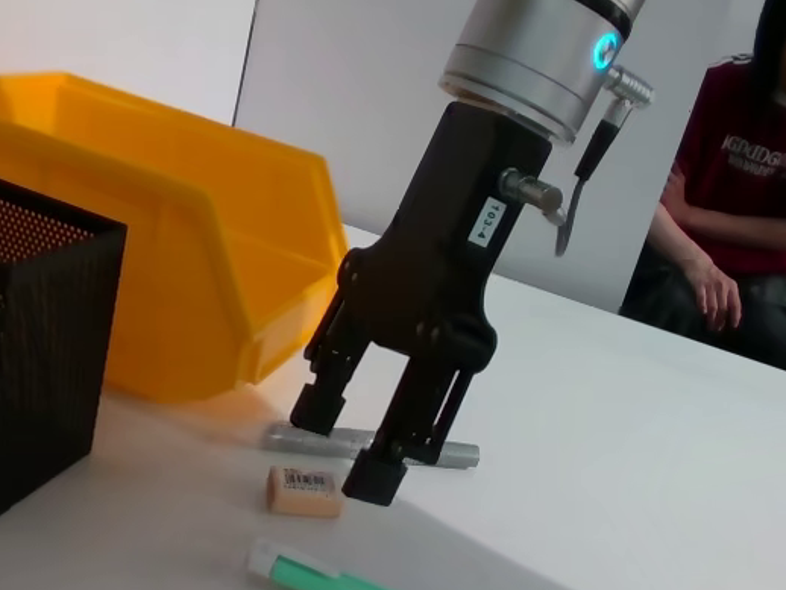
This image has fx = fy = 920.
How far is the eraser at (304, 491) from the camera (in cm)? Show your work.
True size ~ 2.1 cm
Endpoints: (302, 515), (306, 470)
Size in the image = sqrt((306 - 302)**2 + (515 - 470)**2) = 45 px
Depth = focal length * true size / size in the image = 920 * 2.1 / 45 = 42.9 cm
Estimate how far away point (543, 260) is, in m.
0.861
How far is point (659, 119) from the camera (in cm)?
80.3
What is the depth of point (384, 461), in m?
0.360
